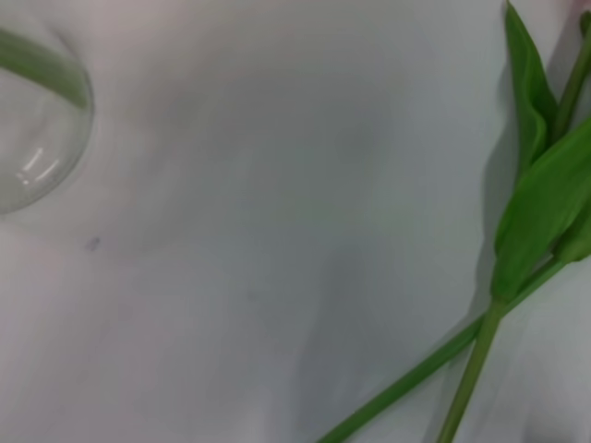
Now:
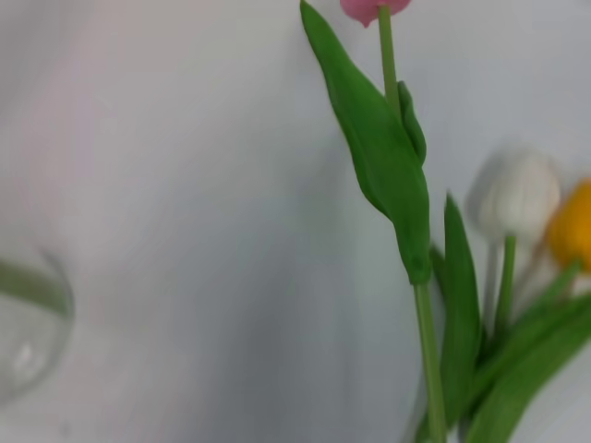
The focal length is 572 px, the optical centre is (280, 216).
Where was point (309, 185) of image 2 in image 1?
out of view
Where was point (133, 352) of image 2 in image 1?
[172, 155]
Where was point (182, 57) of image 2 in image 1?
out of view
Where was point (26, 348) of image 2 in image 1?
[38, 149]
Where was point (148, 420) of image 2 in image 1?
[195, 237]
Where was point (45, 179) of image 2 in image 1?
out of view
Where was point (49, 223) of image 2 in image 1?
out of view
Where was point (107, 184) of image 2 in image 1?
out of view
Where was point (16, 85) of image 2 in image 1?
out of view
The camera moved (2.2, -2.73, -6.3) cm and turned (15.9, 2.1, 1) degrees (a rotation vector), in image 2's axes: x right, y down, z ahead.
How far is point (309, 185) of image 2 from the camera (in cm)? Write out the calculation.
Same point in image 1: out of view, so can't triangulate
Depth by eye ≈ 30.7 cm
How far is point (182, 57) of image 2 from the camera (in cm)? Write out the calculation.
Same point in image 1: out of view, so can't triangulate
Depth by eye ≈ 32.3 cm
